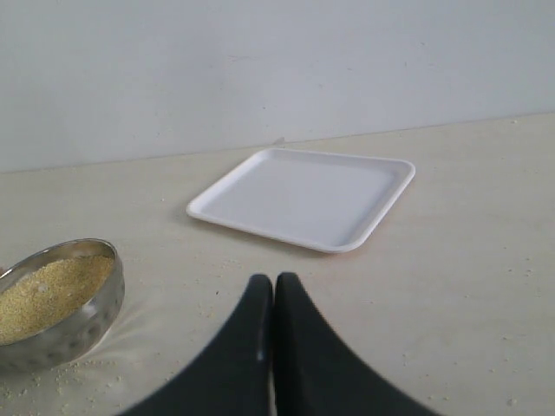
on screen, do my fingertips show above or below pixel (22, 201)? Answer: Below.
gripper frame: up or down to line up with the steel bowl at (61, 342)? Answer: Down.
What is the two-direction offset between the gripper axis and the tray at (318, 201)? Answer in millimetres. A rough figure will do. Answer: Right 59 mm / down 127 mm.
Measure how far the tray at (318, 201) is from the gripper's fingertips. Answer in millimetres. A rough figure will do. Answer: 413 mm.
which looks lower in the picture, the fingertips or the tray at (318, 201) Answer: The fingertips.
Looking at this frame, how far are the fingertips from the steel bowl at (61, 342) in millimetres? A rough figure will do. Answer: 302 mm.
